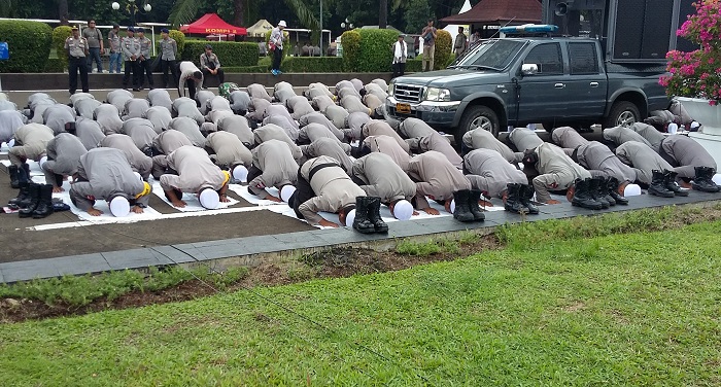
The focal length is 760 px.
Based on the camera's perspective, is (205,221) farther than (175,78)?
No

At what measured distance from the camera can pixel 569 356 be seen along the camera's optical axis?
475 centimetres

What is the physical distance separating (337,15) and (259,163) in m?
56.7

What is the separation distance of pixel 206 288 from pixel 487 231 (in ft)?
10.9

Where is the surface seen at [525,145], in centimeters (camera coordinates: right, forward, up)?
(258, 1181, 75)

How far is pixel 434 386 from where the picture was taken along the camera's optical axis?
4336mm

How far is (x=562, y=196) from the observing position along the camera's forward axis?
10.5 meters

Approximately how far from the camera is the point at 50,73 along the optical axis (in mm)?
22766

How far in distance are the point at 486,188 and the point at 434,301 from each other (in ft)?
13.5

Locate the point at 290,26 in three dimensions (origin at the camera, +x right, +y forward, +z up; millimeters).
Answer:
(-6002, 65438, 14450)

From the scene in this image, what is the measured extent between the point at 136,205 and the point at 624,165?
260 inches

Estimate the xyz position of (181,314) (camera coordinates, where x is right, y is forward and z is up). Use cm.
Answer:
(-126, 535, -85)

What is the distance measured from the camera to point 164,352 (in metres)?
4.62

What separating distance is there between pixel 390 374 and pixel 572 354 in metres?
1.21

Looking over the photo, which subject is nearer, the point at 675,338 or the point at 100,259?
the point at 675,338

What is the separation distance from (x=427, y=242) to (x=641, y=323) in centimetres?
267

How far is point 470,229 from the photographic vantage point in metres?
7.96

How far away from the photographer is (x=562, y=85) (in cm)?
1432

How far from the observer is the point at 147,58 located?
2255 centimetres

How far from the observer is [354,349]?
4770 millimetres

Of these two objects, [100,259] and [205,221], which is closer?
[100,259]

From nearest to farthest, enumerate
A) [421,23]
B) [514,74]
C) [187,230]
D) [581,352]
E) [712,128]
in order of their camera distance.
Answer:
[581,352] → [187,230] → [712,128] → [514,74] → [421,23]

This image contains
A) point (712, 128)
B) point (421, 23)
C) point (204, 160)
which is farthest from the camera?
point (421, 23)
